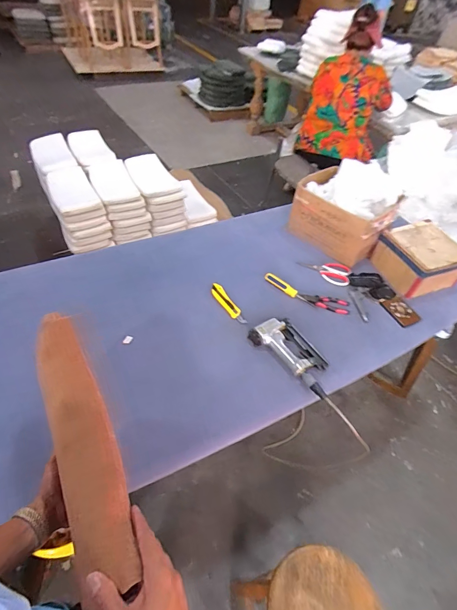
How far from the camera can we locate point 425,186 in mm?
2013

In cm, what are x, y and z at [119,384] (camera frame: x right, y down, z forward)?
(-27.5, 20.1, 85.2)

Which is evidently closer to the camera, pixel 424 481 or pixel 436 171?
pixel 424 481

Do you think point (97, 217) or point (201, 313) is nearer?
point (201, 313)

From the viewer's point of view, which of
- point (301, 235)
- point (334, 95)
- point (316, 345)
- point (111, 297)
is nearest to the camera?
point (316, 345)

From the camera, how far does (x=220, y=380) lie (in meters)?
0.880

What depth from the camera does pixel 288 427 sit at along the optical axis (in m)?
1.569

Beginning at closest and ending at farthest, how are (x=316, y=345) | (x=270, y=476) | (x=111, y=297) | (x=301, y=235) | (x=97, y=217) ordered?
(x=316, y=345), (x=111, y=297), (x=301, y=235), (x=270, y=476), (x=97, y=217)

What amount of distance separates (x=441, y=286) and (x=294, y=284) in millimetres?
507

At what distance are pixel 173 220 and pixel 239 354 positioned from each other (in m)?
1.380

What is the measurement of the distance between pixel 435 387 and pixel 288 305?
4.143ft

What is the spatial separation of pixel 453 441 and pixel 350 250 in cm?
113.3

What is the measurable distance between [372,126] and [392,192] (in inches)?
65.09

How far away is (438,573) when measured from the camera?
1.251m

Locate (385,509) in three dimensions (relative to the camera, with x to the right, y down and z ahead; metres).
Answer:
(0.642, 0.833, 1.380)

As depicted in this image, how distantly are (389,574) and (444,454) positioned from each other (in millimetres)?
578

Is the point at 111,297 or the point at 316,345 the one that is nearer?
the point at 316,345

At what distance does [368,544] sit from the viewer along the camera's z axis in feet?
4.097

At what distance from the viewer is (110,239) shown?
1.978 metres

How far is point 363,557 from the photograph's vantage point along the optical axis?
1240 millimetres

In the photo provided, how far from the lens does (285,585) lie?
83.2cm

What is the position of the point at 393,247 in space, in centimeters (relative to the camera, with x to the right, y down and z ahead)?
(55.1, -19.2, 113.2)

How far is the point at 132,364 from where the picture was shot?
0.885 meters
